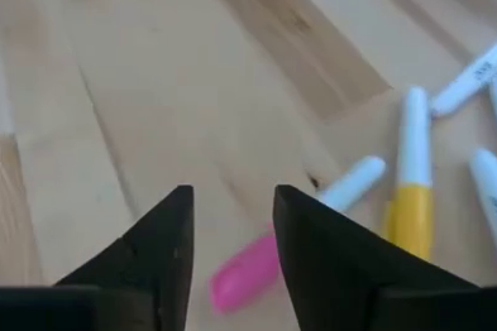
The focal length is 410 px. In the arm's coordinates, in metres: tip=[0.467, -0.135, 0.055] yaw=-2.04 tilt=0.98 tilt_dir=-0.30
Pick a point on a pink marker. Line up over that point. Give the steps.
Pink marker: at (249, 272)
Spot straight below the gripper: (261, 265)
Offset right in the image ≈ -0.004 m
Offset up in the image ≈ -0.002 m
Image right, in the arm's axes = (cos(yaw), sin(yaw)) = (cos(-2.04), sin(-2.04)) = (-0.452, -0.892)
Image up, in the arm's axes = (-sin(yaw), cos(yaw)) = (0.892, -0.452)
Move = offset right * image right + offset up * image up = -0.004 * (-0.452, -0.892) + (-0.002) * (0.892, -0.452) = (0.000, 0.004) m
New position = tip + move = (0.467, -0.135) + (0.000, 0.004) = (0.467, -0.131) m
Distance to move = sqrt(0.000^2 + 0.004^2) = 0.004 m
Lined up already (within 0.02 m)? 0.004 < 0.02, so yes
